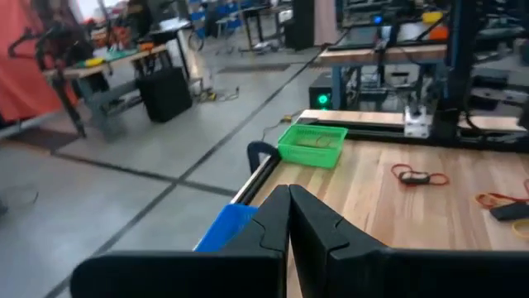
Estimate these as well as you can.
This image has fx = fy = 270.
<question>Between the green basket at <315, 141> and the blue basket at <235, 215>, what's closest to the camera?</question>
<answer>Should be the blue basket.</answer>
